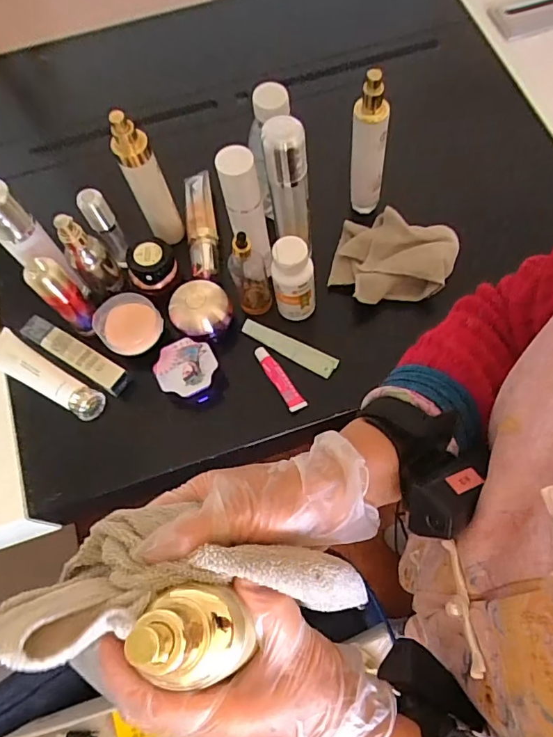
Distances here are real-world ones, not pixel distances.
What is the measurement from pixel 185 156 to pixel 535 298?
722 millimetres

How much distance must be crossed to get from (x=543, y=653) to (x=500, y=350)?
0.621 ft

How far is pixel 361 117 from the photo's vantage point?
1.955ft

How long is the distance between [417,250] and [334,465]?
449 mm

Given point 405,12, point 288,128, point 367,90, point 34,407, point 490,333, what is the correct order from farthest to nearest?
point 405,12 > point 34,407 > point 367,90 > point 288,128 > point 490,333

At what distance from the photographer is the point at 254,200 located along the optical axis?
558mm

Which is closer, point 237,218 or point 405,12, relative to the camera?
point 237,218

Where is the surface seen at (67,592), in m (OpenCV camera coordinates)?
(-0.098, 0.106, 0.224)

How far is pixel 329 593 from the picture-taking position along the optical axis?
0.233 meters

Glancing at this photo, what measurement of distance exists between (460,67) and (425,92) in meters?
0.079

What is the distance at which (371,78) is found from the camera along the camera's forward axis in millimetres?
559

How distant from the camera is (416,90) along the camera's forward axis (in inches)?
33.54

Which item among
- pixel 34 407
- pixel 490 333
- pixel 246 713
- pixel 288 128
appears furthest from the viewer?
pixel 34 407

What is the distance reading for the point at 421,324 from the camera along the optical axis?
0.664 meters

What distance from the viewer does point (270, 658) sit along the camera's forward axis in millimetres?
218

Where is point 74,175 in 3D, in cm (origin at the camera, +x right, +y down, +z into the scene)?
(-30.9, -29.4, 82.5)

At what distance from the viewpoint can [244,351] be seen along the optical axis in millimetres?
645

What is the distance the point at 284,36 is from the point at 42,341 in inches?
24.83

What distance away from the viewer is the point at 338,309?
2.127 ft

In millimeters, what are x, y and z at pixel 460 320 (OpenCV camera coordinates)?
(133, -33, 341)

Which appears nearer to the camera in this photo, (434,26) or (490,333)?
(490,333)

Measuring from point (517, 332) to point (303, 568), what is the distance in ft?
0.691

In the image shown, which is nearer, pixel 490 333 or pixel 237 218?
pixel 490 333
